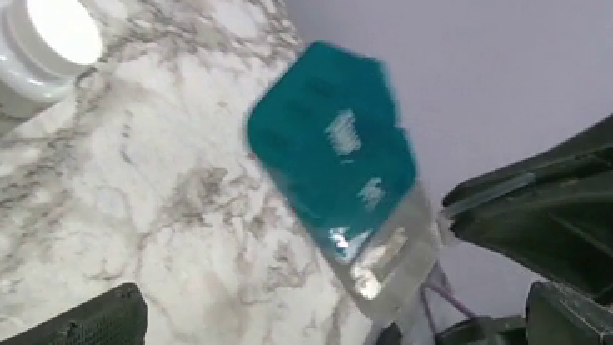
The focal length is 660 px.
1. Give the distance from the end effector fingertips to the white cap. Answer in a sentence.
The white cap is 20.1 centimeters away.
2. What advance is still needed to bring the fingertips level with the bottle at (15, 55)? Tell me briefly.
14.5 centimeters from the fingertips.
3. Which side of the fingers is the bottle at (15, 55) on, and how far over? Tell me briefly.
Best guess: 13.9 centimeters left.
